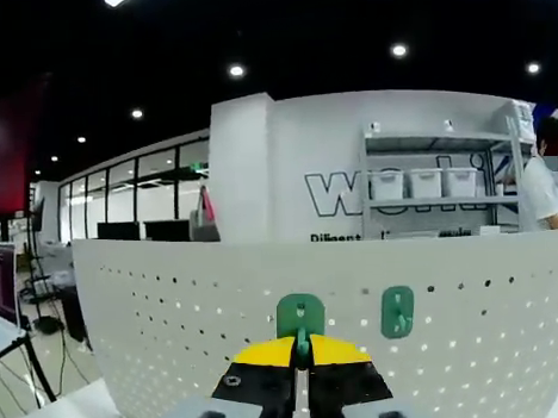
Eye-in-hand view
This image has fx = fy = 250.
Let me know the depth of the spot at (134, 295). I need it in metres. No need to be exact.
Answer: 0.25 m
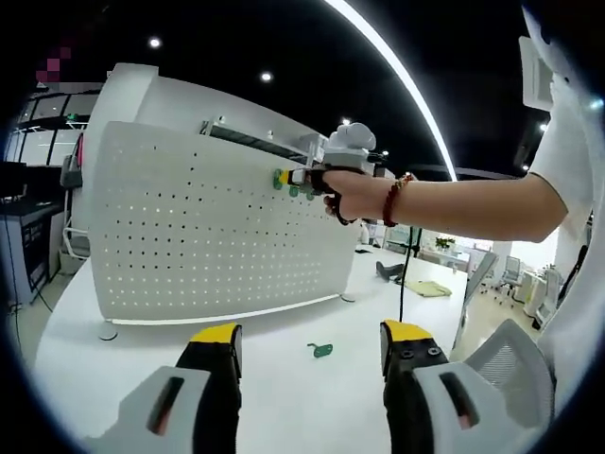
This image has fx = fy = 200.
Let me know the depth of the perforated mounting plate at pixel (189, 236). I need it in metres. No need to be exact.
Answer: 0.32 m
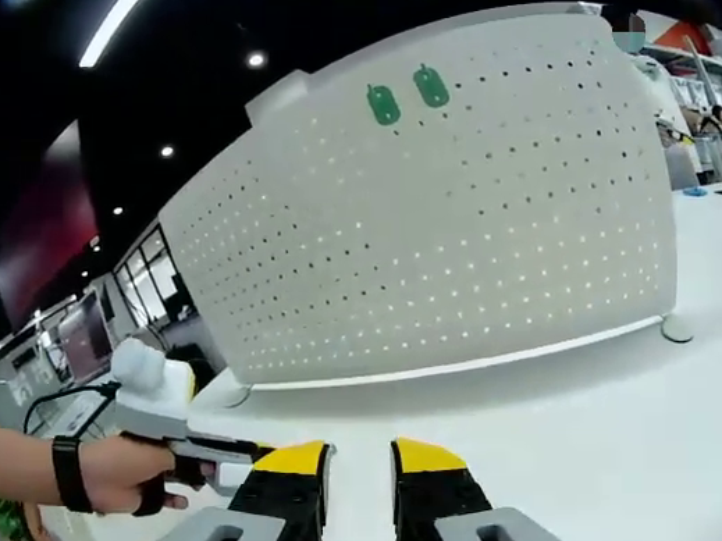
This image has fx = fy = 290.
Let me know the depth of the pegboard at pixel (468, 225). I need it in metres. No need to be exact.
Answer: 0.28 m
